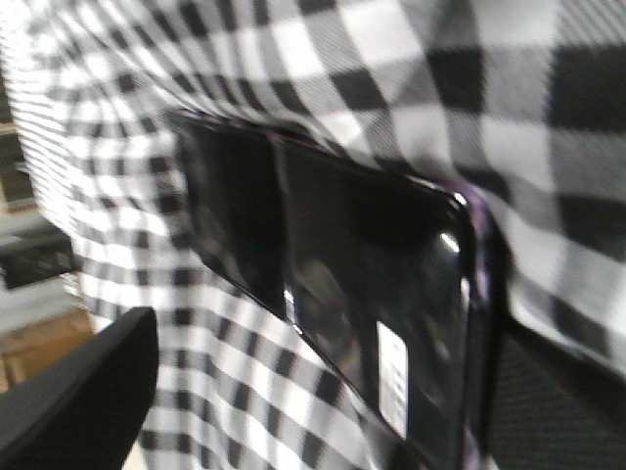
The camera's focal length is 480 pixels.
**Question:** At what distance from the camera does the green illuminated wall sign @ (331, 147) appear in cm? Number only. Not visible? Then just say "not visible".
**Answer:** not visible

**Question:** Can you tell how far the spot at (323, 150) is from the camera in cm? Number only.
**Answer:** 12.9

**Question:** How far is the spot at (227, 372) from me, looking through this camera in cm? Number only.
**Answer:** 20.3

